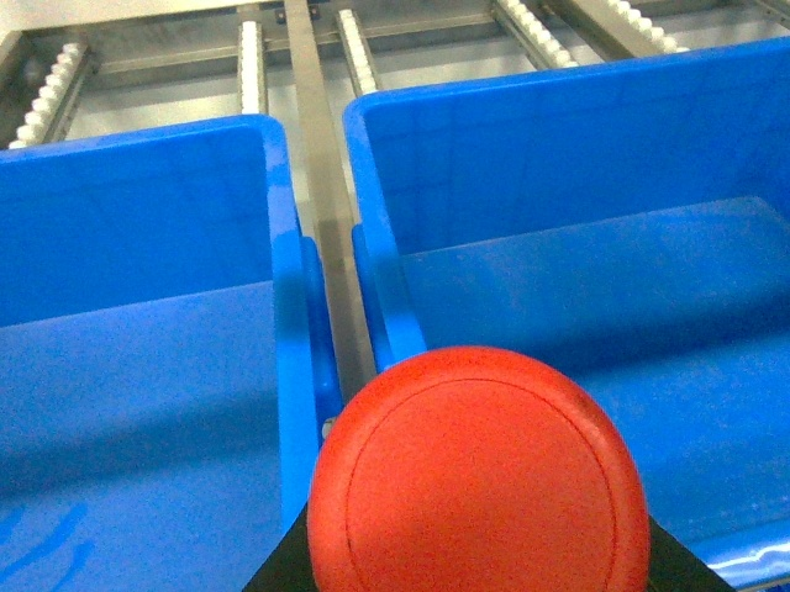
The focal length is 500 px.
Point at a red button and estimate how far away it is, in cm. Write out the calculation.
Pixel: (473, 471)
Opposite edges: (316, 469), (635, 469)
Span in pixels = 635 - 316 = 319 px
True span ≈ 3.9 cm
Distance = focal length · true span / span in pixels = 500 · 3.9 / 319 = 6.1 cm
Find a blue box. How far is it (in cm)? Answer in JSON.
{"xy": [168, 382], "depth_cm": 39.2}
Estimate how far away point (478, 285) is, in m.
0.443
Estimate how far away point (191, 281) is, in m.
0.424
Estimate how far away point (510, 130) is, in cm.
37.7
